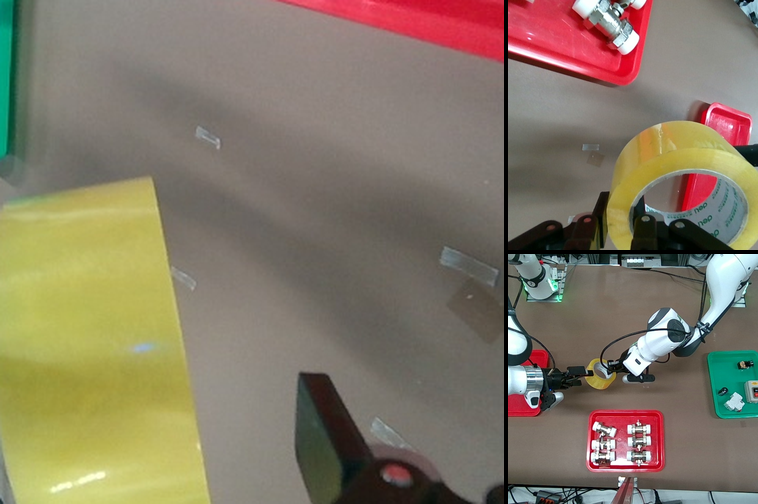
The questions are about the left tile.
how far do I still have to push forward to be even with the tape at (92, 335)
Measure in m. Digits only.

0.025

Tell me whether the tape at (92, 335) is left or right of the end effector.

left

